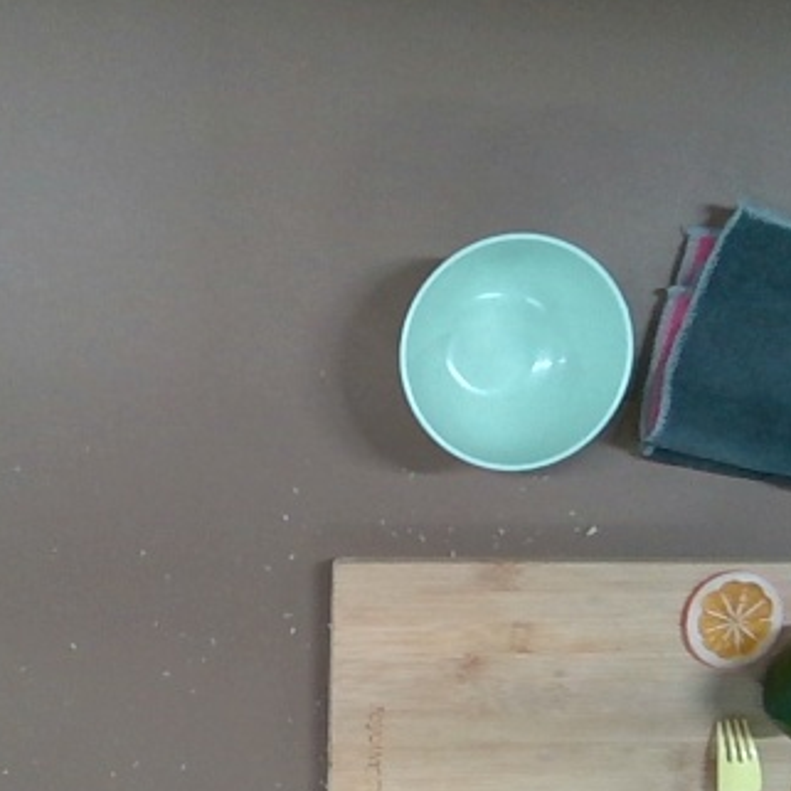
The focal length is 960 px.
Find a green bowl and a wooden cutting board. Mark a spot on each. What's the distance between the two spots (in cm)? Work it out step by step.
Green bowl: at (518, 321), depth: about 51.4 cm
Wooden cutting board: at (526, 708), depth: about 55.9 cm
Difference in the image plane: about 21.8 cm
Depth difference = 55.9 - 51.4 = 4.5 cm
Distance = sqrt(difference in the image plane^2 + depth difference^2) = sqrt(21.8^2 + 4.5^2) = 22.3 cm
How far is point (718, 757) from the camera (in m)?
0.558
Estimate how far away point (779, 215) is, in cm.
51.9
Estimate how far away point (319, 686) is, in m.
0.571
